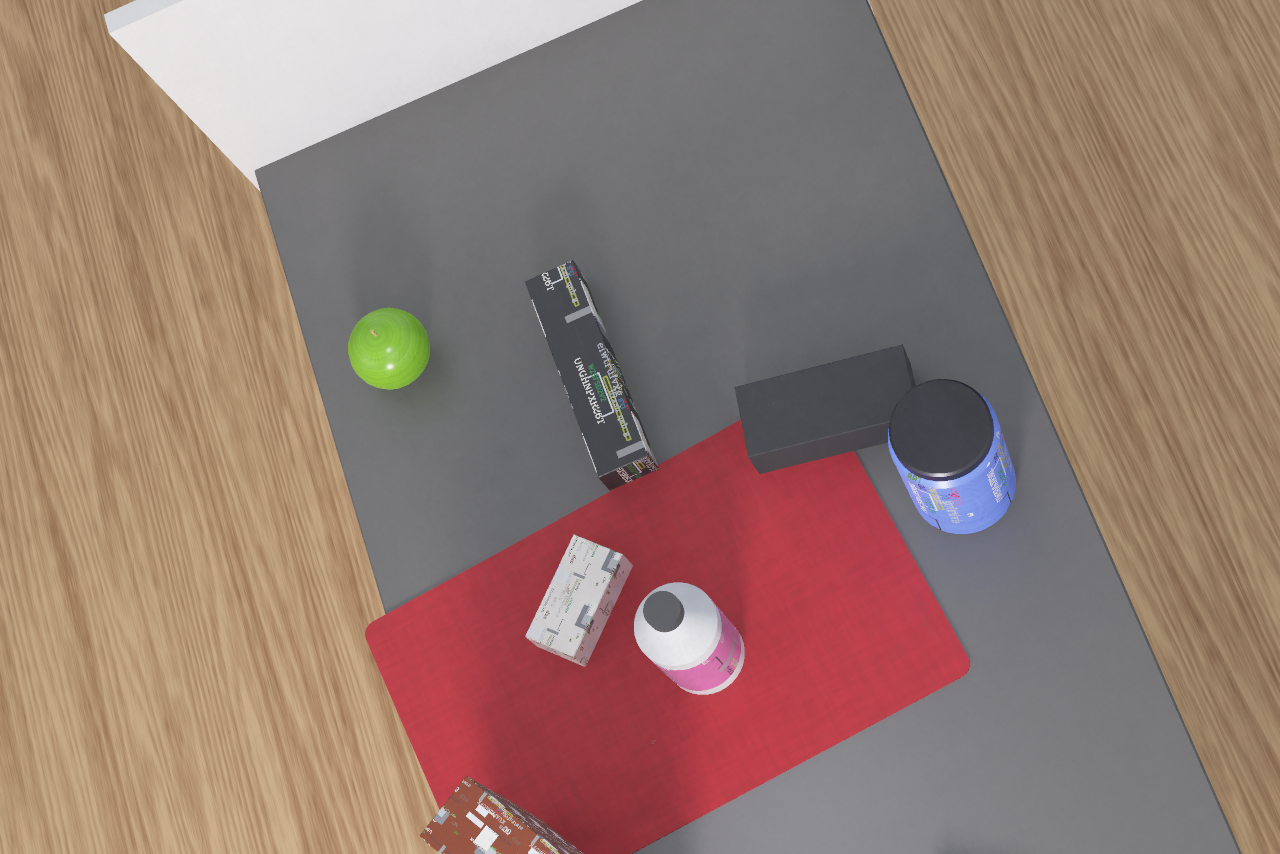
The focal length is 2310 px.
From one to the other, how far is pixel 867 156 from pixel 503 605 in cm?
50.8

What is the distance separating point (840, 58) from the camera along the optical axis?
2079 mm

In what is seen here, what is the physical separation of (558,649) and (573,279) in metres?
0.33

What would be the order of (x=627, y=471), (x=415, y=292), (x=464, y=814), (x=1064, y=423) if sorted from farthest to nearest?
(x=1064, y=423) > (x=415, y=292) > (x=627, y=471) > (x=464, y=814)

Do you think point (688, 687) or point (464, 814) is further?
point (688, 687)

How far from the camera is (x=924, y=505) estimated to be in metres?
1.85

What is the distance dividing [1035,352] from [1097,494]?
201 mm

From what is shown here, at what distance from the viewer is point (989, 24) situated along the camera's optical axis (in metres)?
3.04

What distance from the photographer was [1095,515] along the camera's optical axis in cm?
279.0

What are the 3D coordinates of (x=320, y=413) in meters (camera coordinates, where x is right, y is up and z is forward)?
(-0.430, 0.018, 3.104)

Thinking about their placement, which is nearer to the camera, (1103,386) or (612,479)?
(612,479)

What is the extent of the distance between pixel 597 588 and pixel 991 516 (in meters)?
0.33

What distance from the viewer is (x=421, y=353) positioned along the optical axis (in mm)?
2041

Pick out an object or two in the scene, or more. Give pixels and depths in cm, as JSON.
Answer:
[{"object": "bottle", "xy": [689, 638], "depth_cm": 180.8}]

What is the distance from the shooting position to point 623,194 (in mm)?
2089

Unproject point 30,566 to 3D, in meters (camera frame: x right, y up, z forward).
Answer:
(-0.829, -0.190, 3.140)

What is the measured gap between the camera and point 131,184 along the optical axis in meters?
3.30

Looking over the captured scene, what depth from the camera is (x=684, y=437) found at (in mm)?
1996
